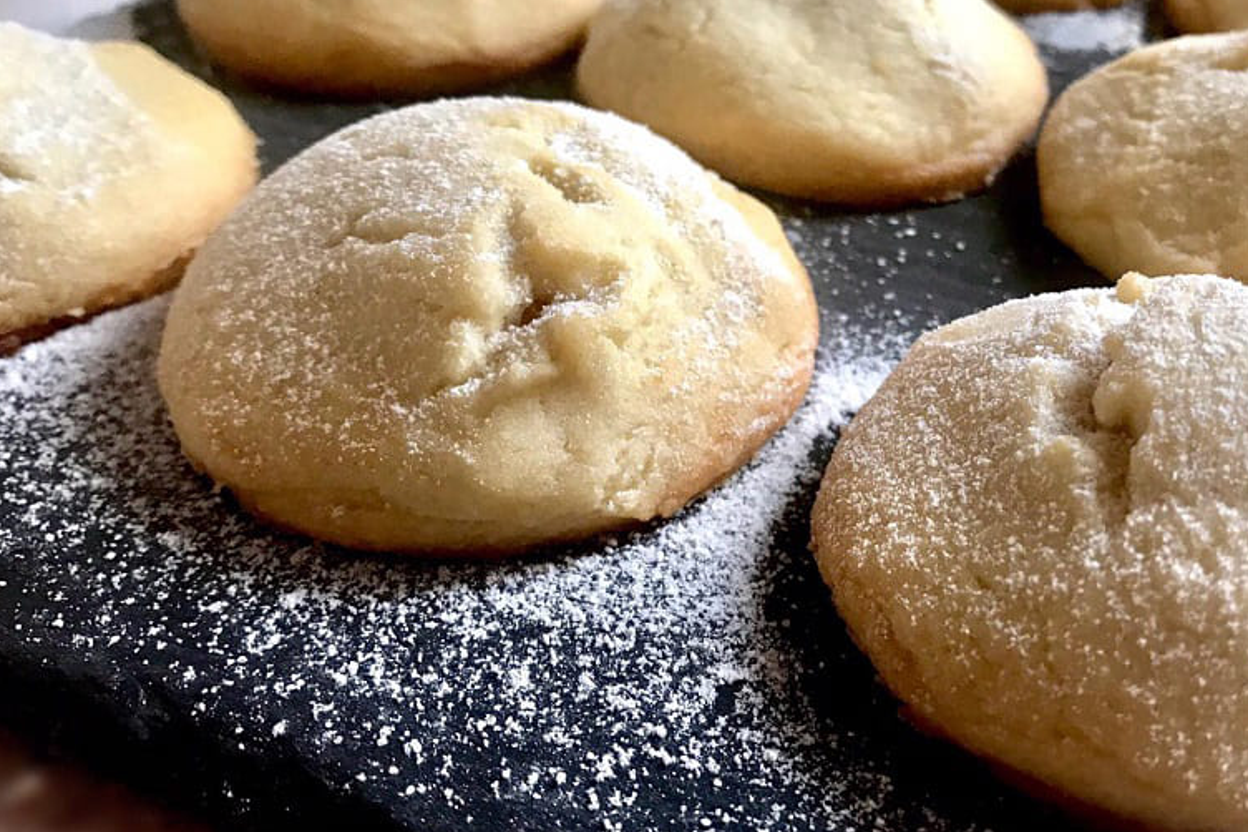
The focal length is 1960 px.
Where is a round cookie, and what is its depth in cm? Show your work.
Pixel: (483, 332)
Endpoints: (160, 362), (812, 303)
Size in the image = √((812 - 160)² + (362 - 303)²) = 655 px
Real size ≈ 6.8 cm
Depth = focal length · real size / size in the image = 1960 · 6.8 / 655 = 20.3 cm
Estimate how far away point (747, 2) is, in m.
0.254
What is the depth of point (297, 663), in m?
0.188
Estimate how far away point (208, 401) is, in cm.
20.3
